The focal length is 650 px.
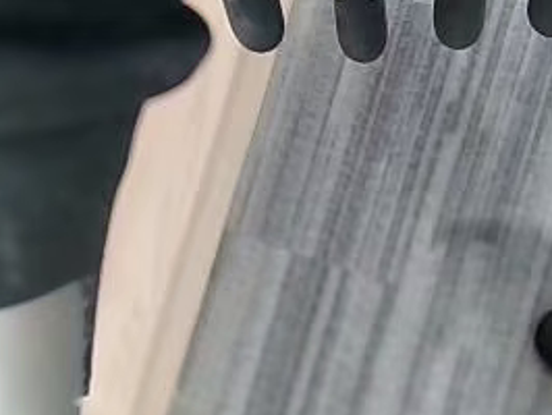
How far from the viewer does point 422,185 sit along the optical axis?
642mm

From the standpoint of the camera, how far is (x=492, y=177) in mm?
615

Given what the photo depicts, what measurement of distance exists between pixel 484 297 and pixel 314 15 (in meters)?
0.346

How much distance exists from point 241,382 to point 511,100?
15.69 inches

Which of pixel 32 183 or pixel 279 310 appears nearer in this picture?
pixel 32 183

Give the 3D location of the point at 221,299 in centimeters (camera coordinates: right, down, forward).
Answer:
(-5.8, 9.9, 71.8)

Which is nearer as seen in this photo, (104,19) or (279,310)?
(104,19)

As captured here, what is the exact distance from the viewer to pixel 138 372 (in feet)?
2.224

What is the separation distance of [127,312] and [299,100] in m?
0.283

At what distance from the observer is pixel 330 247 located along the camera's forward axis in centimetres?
67.4

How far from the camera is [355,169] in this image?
671 mm

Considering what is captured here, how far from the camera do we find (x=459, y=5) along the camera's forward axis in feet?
0.548

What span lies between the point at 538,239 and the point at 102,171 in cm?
58.8

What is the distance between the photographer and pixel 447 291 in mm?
624

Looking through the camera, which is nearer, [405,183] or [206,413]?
[405,183]

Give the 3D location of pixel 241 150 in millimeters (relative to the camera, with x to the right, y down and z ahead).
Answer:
(-35, -62, 702)

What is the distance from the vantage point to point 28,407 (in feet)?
0.258

